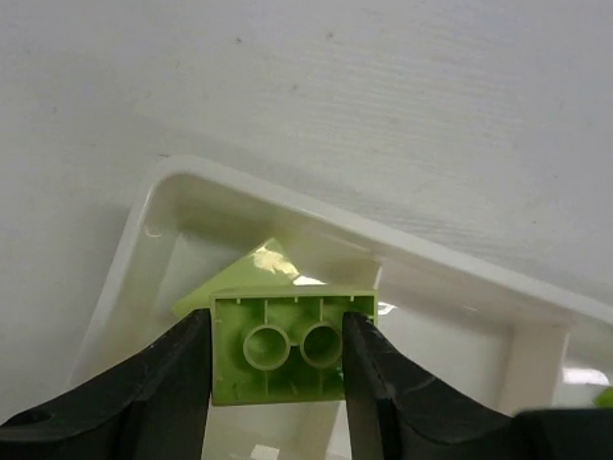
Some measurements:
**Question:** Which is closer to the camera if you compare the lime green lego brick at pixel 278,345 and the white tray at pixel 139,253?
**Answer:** The lime green lego brick

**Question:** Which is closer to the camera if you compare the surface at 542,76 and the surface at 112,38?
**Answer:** The surface at 112,38

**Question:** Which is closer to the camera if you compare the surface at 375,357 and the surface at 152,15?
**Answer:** The surface at 375,357

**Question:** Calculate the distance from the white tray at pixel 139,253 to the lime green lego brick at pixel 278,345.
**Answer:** 2 in

